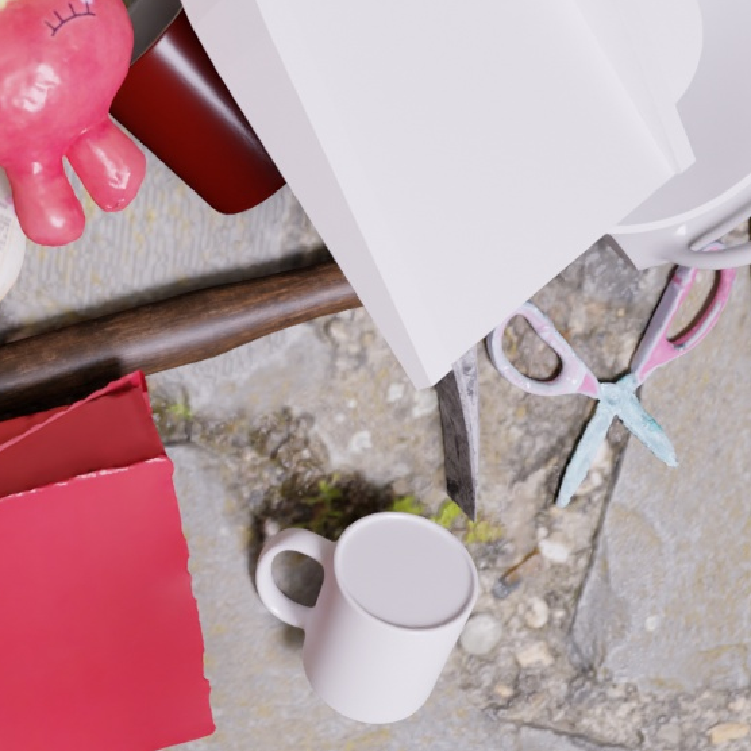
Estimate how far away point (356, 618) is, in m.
0.617
